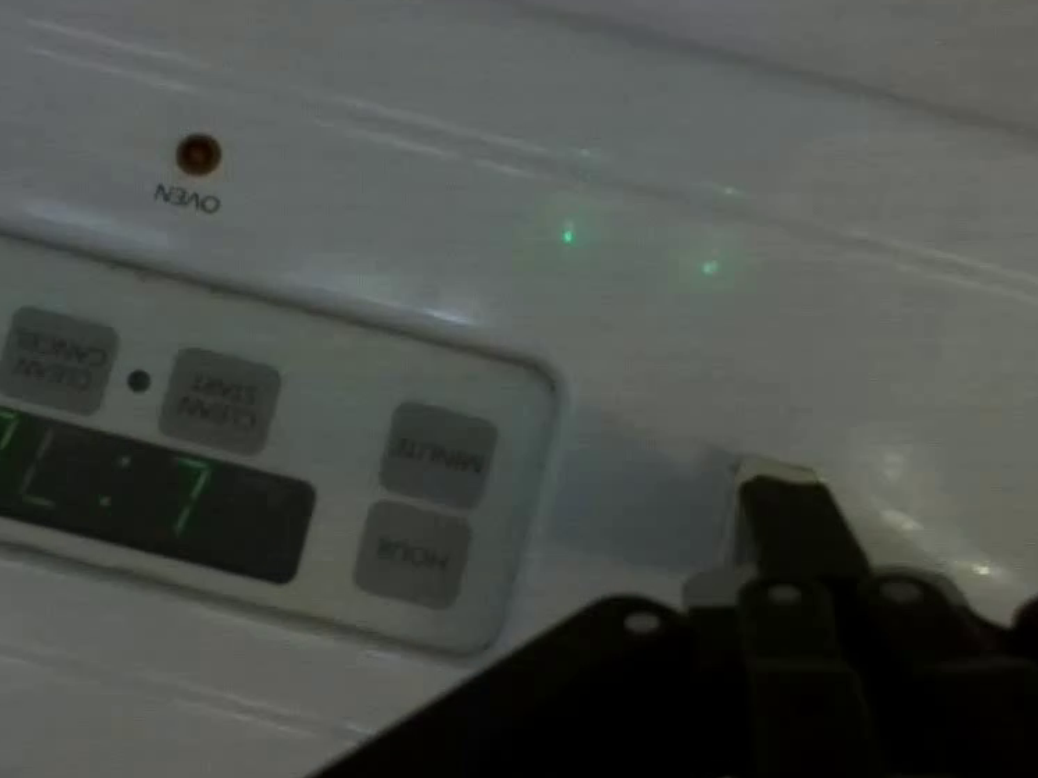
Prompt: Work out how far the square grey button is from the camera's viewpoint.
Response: 180 millimeters

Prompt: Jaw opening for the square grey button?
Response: 19 millimeters

